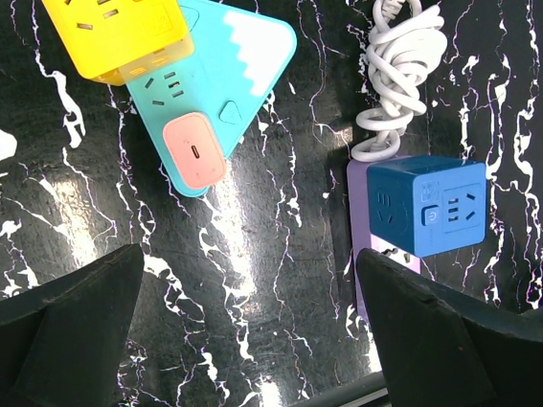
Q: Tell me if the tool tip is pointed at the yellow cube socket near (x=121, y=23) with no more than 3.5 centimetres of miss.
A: no
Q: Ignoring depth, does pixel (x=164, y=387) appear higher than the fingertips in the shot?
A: no
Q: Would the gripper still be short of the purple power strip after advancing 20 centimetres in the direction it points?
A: no
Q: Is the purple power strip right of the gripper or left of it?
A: right
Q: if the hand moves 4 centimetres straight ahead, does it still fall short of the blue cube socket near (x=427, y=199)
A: yes
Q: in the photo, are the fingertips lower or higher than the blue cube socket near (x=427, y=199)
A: lower
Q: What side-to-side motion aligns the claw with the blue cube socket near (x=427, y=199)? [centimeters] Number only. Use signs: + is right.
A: 11.6
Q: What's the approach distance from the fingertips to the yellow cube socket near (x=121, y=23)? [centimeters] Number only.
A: 10.2
